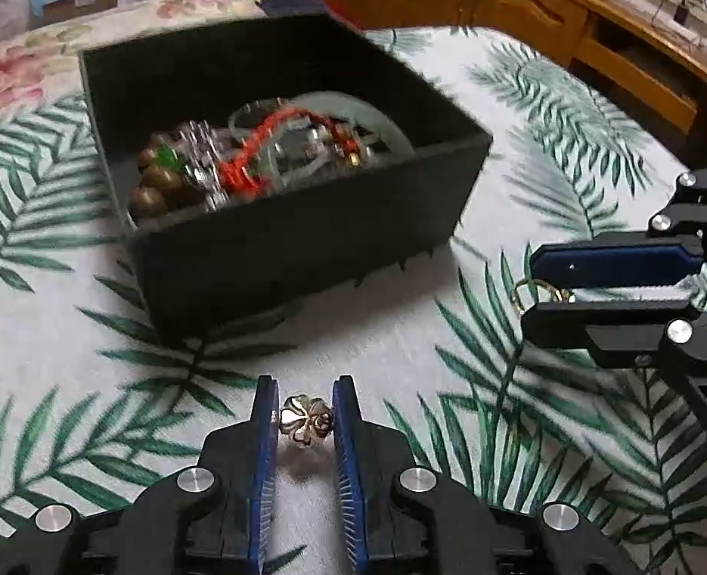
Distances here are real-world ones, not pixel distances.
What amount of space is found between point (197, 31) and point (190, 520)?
20.1cm

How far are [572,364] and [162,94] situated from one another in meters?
0.22

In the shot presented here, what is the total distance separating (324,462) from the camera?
0.14 metres

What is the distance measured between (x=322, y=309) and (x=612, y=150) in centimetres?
26.1

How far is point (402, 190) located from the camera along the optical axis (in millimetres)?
150

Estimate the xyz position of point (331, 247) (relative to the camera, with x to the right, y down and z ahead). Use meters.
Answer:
(-0.007, -0.013, 0.154)

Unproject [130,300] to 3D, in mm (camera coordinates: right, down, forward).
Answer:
(-81, 5, 157)

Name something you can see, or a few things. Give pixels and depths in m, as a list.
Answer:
- small flower-shaped charm (305, 421): 0.131 m
- black open box (307, 245): 0.145 m

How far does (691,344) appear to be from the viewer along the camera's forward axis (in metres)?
0.10

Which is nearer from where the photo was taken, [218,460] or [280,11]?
[218,460]

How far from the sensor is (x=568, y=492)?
13.9 cm

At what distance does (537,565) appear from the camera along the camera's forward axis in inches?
2.57

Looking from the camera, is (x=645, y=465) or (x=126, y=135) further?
(x=126, y=135)

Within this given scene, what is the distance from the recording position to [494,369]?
0.543 ft

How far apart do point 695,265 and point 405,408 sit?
0.360ft

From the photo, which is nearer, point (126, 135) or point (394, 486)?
point (394, 486)

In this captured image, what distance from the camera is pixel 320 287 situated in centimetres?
17.1

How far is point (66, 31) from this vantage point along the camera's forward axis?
0.89m
